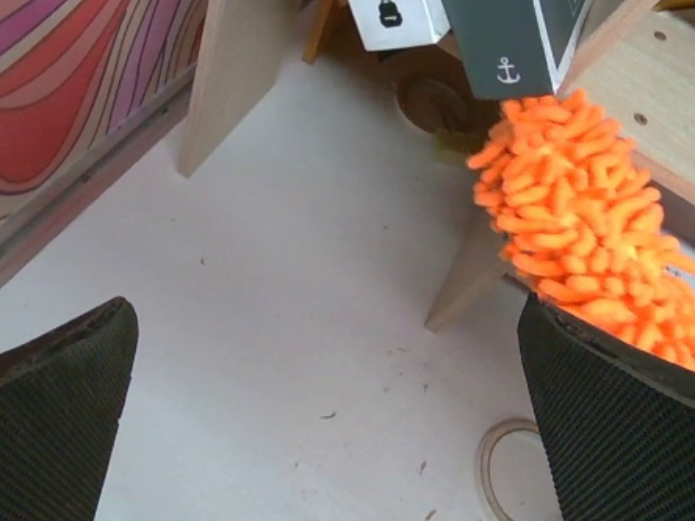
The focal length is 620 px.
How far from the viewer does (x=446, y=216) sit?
1.962 feet

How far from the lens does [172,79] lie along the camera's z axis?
63.3cm

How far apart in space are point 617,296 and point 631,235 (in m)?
0.032

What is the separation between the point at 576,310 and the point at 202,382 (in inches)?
10.69

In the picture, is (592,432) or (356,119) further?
(356,119)

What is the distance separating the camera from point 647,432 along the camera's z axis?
9.1cm

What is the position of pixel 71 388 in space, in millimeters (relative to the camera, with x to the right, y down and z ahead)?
(-50, 23, 111)

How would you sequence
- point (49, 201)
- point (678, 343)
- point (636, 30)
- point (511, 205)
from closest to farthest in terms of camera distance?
point (678, 343)
point (511, 205)
point (636, 30)
point (49, 201)

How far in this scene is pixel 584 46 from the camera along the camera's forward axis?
0.291 metres

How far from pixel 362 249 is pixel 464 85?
0.267 metres

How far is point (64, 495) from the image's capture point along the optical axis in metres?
0.110

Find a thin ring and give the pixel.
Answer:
(522, 481)

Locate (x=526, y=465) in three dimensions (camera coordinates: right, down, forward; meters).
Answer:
(0.142, 0.163, 0.496)

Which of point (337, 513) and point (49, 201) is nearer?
point (337, 513)

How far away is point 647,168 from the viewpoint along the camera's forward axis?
0.328m

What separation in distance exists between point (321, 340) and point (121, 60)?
29.4 centimetres

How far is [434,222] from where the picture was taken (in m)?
0.588

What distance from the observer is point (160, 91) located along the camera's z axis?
624mm
